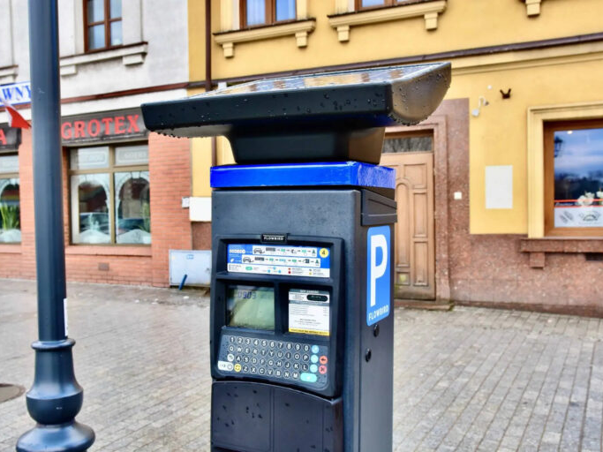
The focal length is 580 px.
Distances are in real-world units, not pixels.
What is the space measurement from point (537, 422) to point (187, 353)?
11.9 feet

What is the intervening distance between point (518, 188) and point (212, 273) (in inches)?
262

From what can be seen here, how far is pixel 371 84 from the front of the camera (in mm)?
2143

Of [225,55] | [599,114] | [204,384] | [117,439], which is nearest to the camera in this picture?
[117,439]

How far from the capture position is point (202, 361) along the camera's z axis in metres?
6.06

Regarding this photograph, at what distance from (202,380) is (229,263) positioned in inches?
126

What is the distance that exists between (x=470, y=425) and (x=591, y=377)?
178 cm

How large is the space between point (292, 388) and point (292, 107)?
116 centimetres

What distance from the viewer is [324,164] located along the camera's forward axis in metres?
2.38

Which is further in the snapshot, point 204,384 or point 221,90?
point 204,384

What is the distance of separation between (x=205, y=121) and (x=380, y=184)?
2.72 feet

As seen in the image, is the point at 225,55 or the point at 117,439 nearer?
the point at 117,439

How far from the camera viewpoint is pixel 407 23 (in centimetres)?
873

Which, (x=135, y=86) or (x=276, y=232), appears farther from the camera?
(x=135, y=86)

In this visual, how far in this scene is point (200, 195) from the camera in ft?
33.7

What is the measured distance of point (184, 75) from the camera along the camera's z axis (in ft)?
33.8

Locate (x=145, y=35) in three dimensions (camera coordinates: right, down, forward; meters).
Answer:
(-2.87, -3.50, 10.62)

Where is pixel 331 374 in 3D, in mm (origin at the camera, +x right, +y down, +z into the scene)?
(121, 599, 2345)

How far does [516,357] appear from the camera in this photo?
6097 millimetres

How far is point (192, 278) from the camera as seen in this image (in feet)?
33.8

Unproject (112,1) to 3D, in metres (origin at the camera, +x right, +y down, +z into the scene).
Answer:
(-3.66, -4.36, 11.19)

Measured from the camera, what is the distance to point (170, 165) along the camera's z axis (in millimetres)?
10486

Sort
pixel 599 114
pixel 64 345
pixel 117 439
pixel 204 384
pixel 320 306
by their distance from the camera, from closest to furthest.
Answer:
pixel 320 306 → pixel 64 345 → pixel 117 439 → pixel 204 384 → pixel 599 114
